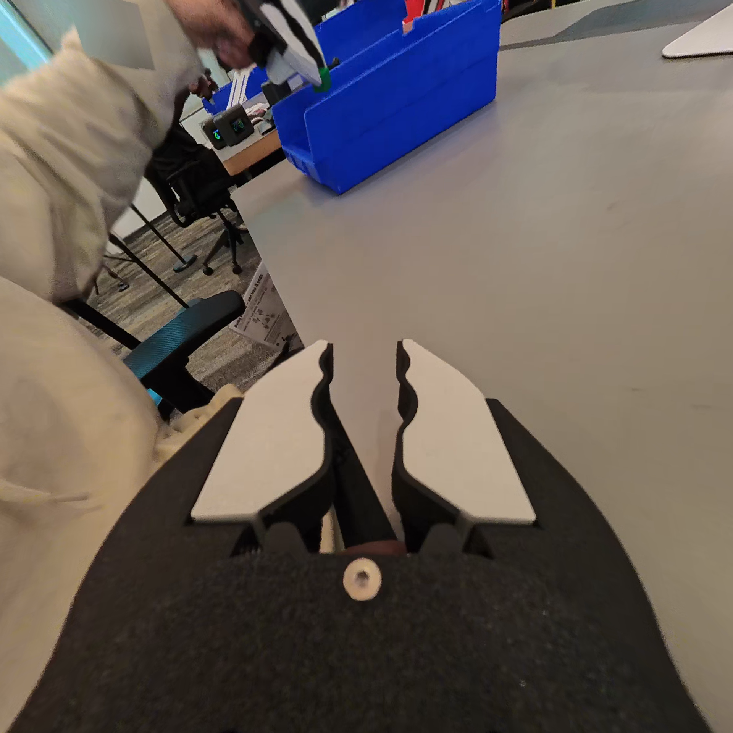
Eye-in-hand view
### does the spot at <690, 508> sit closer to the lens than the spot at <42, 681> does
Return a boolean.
False

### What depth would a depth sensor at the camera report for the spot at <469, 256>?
10.0 inches.

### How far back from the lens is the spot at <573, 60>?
16.7 inches.

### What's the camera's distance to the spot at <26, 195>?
12.2 inches.

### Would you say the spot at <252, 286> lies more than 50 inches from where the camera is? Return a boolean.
False

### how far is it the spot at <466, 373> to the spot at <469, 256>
4.6 inches.

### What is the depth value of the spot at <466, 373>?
7.4 inches.

